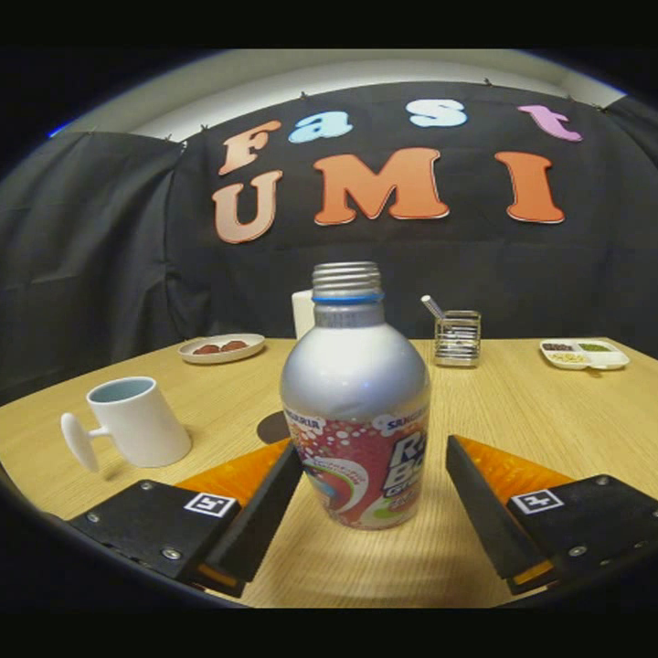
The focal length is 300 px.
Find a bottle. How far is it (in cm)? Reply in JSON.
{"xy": [355, 402], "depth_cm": 11.5}
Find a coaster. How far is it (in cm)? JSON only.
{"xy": [273, 428], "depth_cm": 32.2}
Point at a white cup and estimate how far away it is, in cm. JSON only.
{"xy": [138, 422], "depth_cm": 20.2}
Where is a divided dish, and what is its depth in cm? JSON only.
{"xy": [585, 354], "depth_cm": 45.4}
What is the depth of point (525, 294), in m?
0.702
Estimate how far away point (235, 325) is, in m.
0.947
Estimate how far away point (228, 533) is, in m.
0.065
